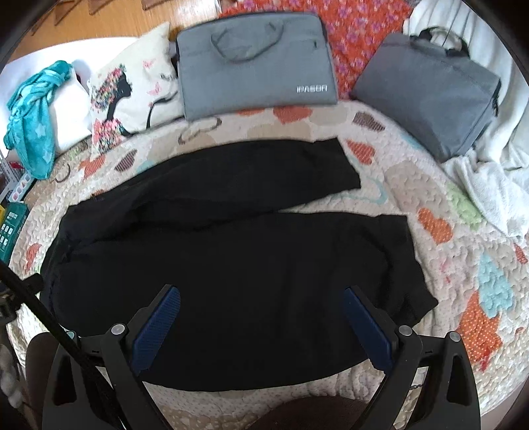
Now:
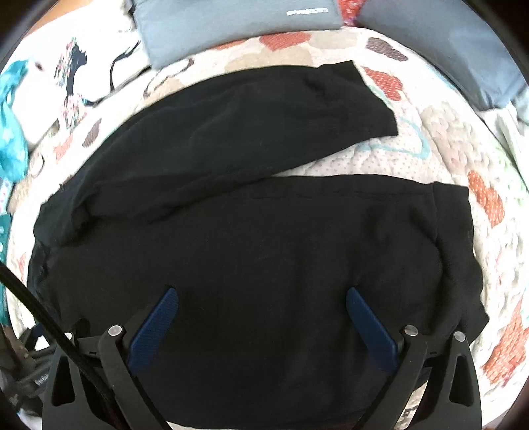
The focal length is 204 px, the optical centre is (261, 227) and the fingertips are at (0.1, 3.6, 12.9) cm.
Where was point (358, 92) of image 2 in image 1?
[337, 161]
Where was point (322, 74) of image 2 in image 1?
[315, 148]
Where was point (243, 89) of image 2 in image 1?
[261, 154]
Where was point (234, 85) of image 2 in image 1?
[253, 148]
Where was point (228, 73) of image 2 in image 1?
[249, 140]
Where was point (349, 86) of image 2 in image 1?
[331, 157]
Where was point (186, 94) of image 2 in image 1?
[219, 151]
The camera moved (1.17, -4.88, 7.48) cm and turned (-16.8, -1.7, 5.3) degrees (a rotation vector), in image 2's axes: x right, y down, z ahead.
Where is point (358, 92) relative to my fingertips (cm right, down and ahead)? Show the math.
Match in image 1: (337, 161)
Lens distortion: too large to triangulate
Depth by eye ~ 13.7 cm
Right of the camera ~ 8.7 cm
Down from the camera ~ -12.1 cm
From the fingertips = (right, down, depth) - fingertips = (8.7, -12.1, 13.7) - (0.1, 3.6, 12.9) = (8.6, -15.7, 0.8) cm
Between the fingers? no
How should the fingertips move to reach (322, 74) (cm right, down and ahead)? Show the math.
Match in image 1: (315, 148)
Lens distortion: too large to triangulate
Depth by eye ~ 15.1 cm
Right of the camera ~ 6.0 cm
Down from the camera ~ -14.9 cm
From the fingertips = (right, down, depth) - fingertips = (6.0, -14.9, 15.1) - (0.1, 3.6, 12.9) = (5.9, -18.5, 2.2) cm
Between the fingers? no
